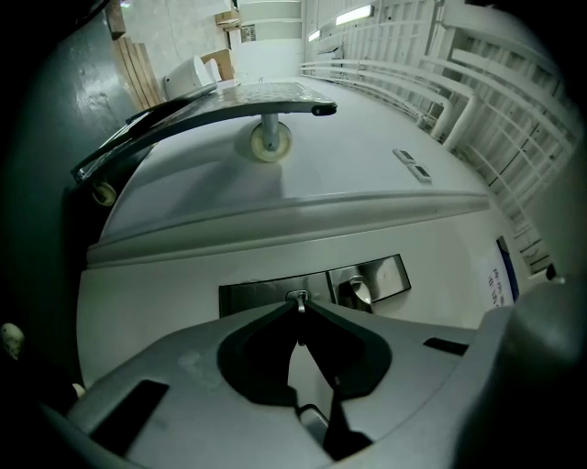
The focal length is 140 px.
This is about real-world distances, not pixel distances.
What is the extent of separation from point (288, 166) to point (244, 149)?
0.211 metres

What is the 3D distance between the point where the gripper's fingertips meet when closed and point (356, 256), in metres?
0.155

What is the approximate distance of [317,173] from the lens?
0.385 m

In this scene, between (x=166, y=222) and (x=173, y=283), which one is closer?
(x=173, y=283)

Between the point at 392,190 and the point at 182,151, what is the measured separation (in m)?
0.875

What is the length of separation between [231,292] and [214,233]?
13.7cm

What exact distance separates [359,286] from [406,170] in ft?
1.729

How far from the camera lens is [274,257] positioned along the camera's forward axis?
230 mm

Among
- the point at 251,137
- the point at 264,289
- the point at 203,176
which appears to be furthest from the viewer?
the point at 203,176

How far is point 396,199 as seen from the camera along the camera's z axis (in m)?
0.308

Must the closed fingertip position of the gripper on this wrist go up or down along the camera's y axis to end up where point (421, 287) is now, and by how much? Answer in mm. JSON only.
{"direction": "down", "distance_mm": 48}

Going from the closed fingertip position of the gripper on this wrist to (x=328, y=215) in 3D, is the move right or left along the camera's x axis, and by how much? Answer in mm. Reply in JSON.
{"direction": "right", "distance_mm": 60}

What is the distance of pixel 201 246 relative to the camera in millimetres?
254

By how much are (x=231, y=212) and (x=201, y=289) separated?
16.6 centimetres

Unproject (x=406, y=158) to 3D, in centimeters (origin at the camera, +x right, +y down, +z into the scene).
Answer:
(47.1, -32.5, 45.5)

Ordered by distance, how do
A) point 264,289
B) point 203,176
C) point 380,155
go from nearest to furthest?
point 264,289, point 203,176, point 380,155

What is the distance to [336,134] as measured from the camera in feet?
1.722

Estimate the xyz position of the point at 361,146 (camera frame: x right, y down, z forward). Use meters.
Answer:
(0.268, -0.361, 0.481)

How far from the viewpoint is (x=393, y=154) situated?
468 mm

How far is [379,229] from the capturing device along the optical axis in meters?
0.257

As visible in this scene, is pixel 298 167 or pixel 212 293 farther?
pixel 298 167

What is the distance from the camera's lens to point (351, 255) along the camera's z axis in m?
0.231

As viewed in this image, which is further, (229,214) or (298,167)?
(298,167)

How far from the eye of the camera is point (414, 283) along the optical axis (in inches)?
8.12

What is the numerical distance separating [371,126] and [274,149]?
0.661 meters

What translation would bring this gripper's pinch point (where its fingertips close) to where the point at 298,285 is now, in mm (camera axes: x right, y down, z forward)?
(-4, 23, 90)

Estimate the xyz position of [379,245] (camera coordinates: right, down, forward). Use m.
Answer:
(0.157, 0.021, 0.239)
